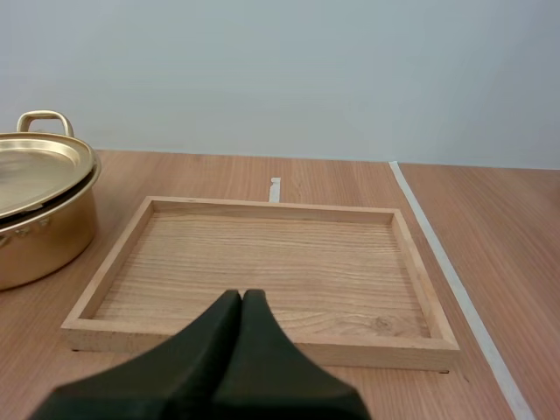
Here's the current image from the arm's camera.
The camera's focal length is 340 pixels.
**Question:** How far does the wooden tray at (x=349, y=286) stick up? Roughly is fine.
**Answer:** 2 cm

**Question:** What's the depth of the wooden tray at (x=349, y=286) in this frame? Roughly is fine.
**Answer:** 28 cm

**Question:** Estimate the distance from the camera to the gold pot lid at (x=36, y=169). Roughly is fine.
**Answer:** 28 cm

